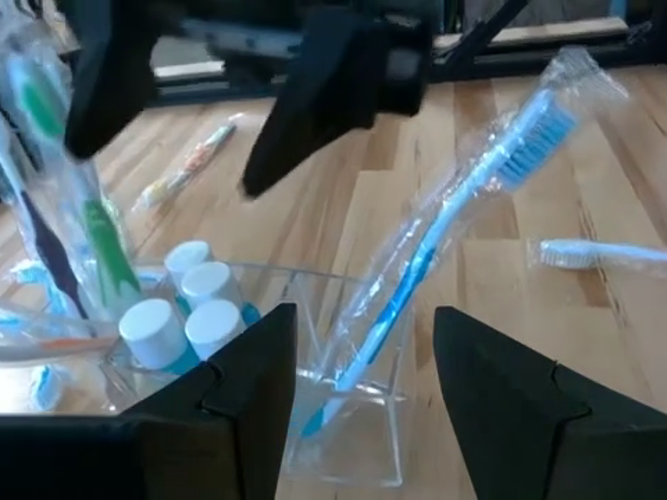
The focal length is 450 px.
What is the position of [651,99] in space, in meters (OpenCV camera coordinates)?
(0.317, -0.151, 0.453)

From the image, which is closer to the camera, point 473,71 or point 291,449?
point 291,449

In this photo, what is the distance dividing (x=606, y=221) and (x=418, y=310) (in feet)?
0.520

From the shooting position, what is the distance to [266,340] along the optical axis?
0.275 ft

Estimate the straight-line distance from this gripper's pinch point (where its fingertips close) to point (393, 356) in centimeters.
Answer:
16.6

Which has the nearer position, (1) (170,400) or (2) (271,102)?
(1) (170,400)

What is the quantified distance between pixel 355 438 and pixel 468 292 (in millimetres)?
123

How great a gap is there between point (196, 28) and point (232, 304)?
0.129 metres

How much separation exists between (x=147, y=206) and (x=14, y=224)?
0.493 ft

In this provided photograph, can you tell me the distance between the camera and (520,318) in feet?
0.898

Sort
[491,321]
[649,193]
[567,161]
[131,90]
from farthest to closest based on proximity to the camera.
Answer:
1. [567,161]
2. [649,193]
3. [491,321]
4. [131,90]

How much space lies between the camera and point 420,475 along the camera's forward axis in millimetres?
212

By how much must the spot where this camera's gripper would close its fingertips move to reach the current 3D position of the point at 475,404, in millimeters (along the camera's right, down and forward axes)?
(18, 8, -28)

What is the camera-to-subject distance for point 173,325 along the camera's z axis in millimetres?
188

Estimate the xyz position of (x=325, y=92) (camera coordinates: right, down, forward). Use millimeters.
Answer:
(-3, -63, 182)

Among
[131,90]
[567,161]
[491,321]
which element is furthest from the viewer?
[567,161]

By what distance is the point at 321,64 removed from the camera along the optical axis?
17.4 cm

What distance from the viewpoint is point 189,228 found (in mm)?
406

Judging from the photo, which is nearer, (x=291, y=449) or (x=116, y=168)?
(x=291, y=449)

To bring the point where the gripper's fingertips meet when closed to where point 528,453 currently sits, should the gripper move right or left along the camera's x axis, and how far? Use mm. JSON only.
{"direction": "right", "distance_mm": 21}

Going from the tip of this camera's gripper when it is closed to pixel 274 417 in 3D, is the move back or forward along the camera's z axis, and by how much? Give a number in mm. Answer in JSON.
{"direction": "back", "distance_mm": 28}

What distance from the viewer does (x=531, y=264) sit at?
30.7 cm

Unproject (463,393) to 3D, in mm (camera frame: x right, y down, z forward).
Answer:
(25, 28, 87)

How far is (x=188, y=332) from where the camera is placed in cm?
17.7

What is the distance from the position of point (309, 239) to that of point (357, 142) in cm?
16.3

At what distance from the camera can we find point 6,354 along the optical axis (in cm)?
15.0

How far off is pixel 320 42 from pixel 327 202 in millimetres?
233
